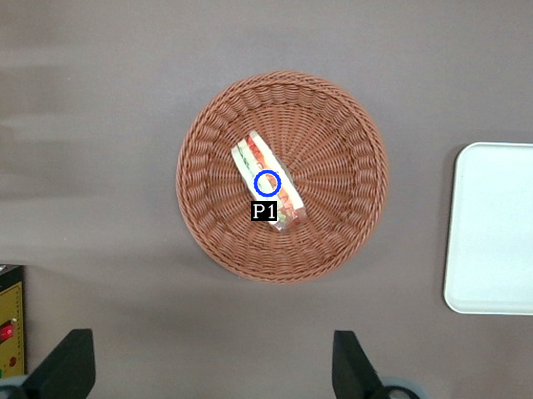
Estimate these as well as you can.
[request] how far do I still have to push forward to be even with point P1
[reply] ~36.7 cm
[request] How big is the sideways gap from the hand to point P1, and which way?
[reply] 4.1 cm to the right
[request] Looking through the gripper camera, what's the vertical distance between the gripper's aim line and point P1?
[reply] 2.3 cm up
